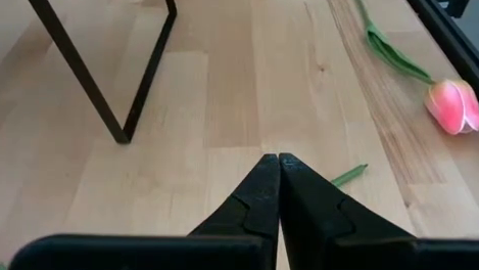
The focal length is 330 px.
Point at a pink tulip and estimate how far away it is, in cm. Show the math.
Position in the image: (451, 100)
Edge pixels: (443, 81), (462, 132)
Size in the image = sqrt((462 - 443)^2 + (132 - 81)^2) = 54 px
Actual size: about 4.2 cm
Distance = focal length * actual size / size in the image = 330 * 4.2 / 54 = 25.7 cm
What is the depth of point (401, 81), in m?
0.30
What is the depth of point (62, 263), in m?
0.04
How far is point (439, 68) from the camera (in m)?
0.31
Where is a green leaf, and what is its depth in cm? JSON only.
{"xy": [344, 179], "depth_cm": 23.8}
